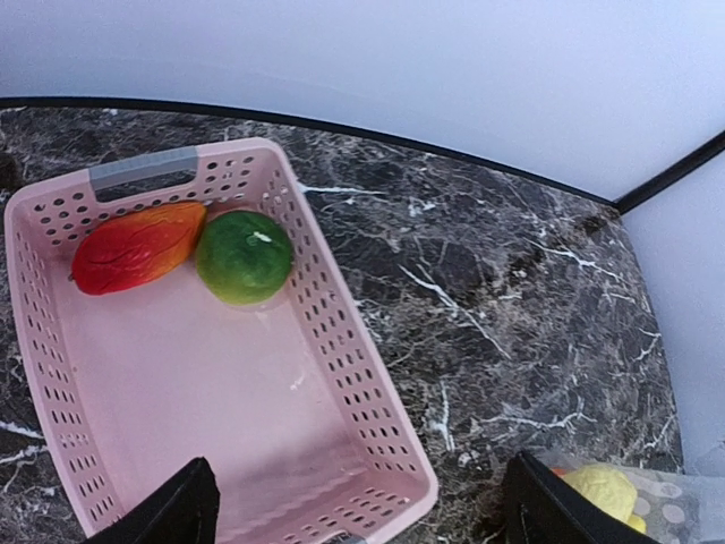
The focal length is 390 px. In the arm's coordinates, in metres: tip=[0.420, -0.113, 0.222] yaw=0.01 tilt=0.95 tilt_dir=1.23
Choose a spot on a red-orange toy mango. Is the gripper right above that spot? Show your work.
Red-orange toy mango: pixel (139, 246)
Where the gripper would land: (240, 457)
Error right in the picture ~ -0.093 m
Error up in the picture ~ 0.135 m
Picture right, in the arm's axes = (cos(yaw), sin(yaw)) = (cos(0.01), sin(0.01)) = (1.000, 0.010)
Picture up, in the arm's axes = (-sin(yaw), cos(yaw)) = (-0.010, 1.000)
Move = error right * picture right + error up * picture up = -0.093 * (1.000, 0.010) + 0.135 * (-0.010, 1.000) = (-0.094, 0.134) m
Goal = tip + move = (0.420, -0.113) + (-0.094, 0.134) = (0.326, 0.021) m
Distance to move = sqrt((-0.094)**2 + 0.134**2) = 0.164 m
Lined up (within 0.02 m)? 0.164 >= 0.02, so no
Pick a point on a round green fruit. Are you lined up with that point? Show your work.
Round green fruit: pixel (245, 254)
Where the gripper would land: (240, 457)
Error right in the picture ~ -0.017 m
Error up in the picture ~ 0.139 m
Picture right, in the arm's axes = (cos(yaw), sin(yaw)) = (cos(0.01), sin(0.01)) = (1.000, 0.010)
Picture up, in the arm's axes = (-sin(yaw), cos(yaw)) = (-0.010, 1.000)
Move = error right * picture right + error up * picture up = -0.017 * (1.000, 0.010) + 0.139 * (-0.010, 1.000) = (-0.018, 0.139) m
Goal = tip + move = (0.420, -0.113) + (-0.018, 0.139) = (0.402, 0.026) m
Distance to move = sqrt((-0.018)**2 + 0.139**2) = 0.140 m
Lined up (within 0.02 m)? 0.140 >= 0.02, so no
